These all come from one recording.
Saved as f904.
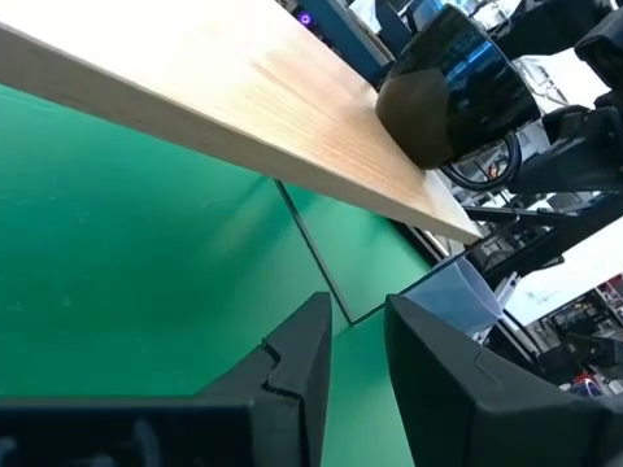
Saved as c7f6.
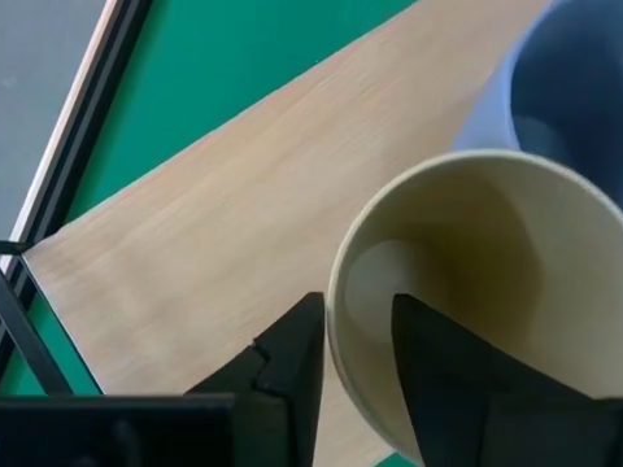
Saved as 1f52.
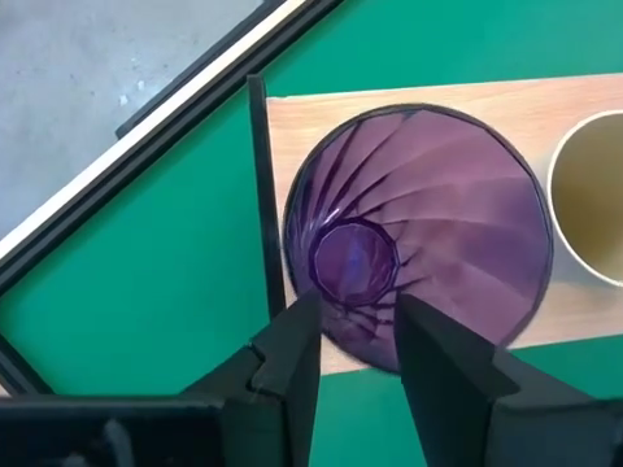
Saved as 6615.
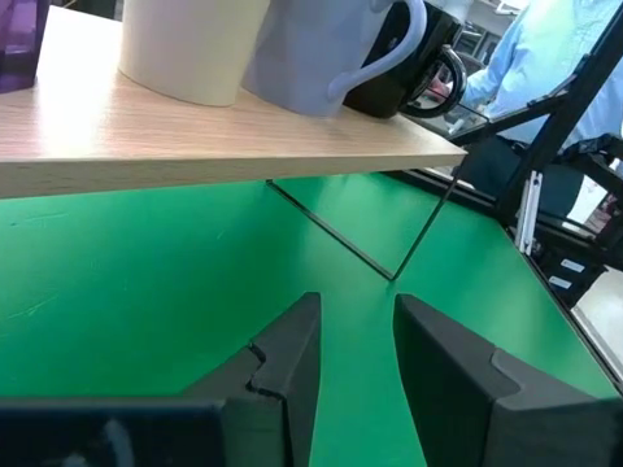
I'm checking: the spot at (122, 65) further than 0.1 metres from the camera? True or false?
True.
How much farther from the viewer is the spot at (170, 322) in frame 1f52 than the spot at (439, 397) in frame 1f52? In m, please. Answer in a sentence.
My estimate is 0.347 metres.
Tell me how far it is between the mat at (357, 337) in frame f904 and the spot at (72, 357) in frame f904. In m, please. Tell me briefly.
Somewhere around 0.252 metres.
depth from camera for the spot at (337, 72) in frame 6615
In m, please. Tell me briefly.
About 0.280 metres.
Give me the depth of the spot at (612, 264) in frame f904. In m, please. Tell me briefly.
Maybe 2.825 metres.
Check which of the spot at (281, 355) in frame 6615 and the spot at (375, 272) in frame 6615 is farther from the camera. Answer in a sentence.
I'd go with the spot at (375, 272) in frame 6615.
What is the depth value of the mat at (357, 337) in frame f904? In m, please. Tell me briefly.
Roughly 0.389 metres from the viewpoint.
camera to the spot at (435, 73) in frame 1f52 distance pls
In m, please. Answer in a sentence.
That's 0.474 metres.
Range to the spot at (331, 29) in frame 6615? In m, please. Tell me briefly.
Around 0.262 metres.
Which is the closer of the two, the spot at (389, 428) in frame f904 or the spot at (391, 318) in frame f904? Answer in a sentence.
The nearer one is the spot at (391, 318) in frame f904.
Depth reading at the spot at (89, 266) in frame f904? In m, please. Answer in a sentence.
The spot at (89, 266) in frame f904 sits about 0.229 metres away.
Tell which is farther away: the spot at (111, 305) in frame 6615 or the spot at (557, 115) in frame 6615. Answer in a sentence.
The spot at (557, 115) in frame 6615 is more distant.
